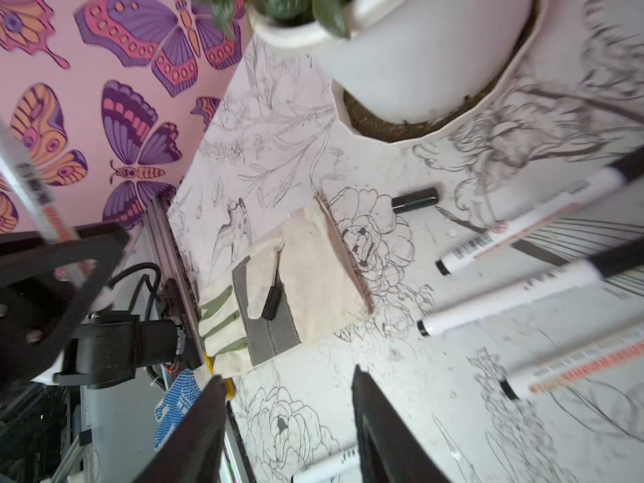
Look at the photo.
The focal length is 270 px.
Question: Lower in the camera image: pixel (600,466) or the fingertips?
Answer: pixel (600,466)

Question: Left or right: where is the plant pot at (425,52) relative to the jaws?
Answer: right

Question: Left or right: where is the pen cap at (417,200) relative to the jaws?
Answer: right

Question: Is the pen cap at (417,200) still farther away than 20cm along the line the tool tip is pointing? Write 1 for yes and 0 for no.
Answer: 0

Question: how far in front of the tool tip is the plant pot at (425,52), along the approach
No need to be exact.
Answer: approximately 13cm

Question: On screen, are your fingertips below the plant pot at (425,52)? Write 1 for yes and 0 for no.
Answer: 1

